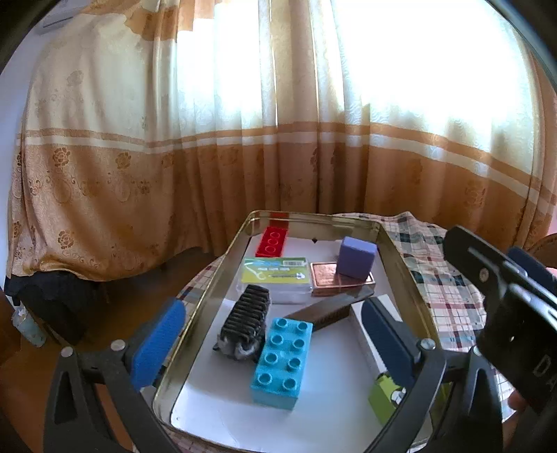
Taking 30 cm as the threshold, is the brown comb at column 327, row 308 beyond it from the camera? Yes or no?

no

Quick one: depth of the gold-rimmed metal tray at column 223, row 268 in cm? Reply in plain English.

20.7 cm or so.

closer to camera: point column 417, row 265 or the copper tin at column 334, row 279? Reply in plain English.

It's the copper tin at column 334, row 279.

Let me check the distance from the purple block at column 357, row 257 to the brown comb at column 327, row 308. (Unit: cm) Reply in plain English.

About 6.4 cm.

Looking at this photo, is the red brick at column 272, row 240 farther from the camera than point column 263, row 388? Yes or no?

yes

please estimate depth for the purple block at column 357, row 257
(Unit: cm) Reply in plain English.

That's 20.9 cm.

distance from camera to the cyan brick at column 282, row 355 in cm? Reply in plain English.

It's roughly 12.8 cm from the lens.

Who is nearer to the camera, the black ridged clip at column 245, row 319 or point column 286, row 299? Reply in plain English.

The closer one is the black ridged clip at column 245, row 319.

